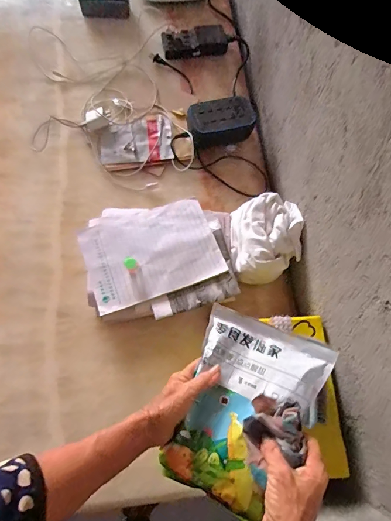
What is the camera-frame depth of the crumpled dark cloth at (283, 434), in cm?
39.4
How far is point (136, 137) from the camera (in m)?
0.815
